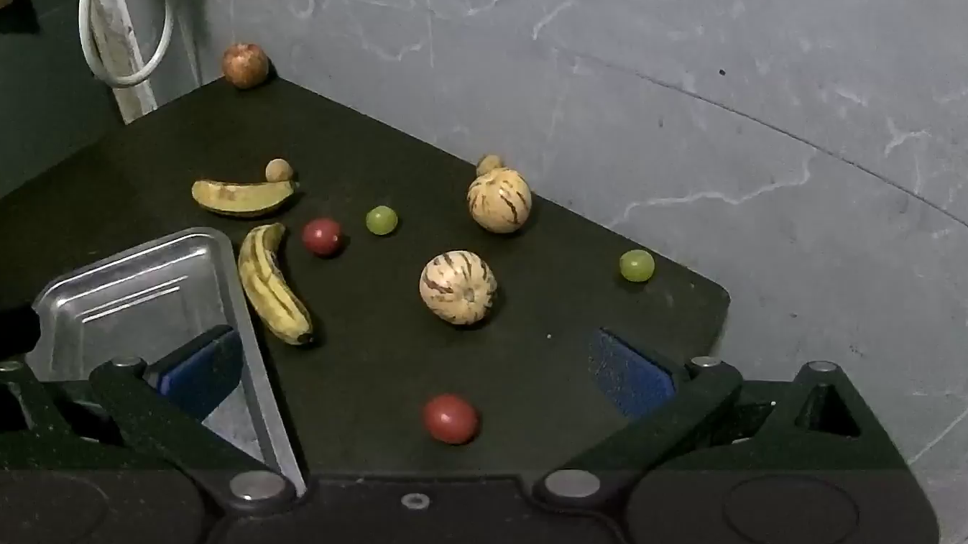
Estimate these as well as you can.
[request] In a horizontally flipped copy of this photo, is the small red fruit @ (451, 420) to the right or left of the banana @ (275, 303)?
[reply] left
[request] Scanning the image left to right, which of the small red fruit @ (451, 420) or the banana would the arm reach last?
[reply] the small red fruit
